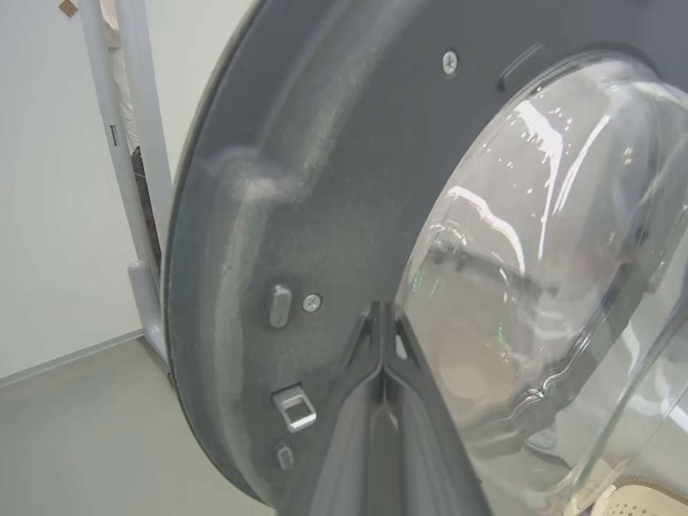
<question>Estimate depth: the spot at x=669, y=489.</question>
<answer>Approx. 15.1 inches</answer>
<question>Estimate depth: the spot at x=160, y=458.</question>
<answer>Approx. 22.2 inches</answer>
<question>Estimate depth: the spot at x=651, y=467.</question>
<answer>Approx. 15.7 inches</answer>
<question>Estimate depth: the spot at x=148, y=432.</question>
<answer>Approx. 24.6 inches</answer>
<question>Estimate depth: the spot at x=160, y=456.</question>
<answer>Approx. 22.4 inches</answer>
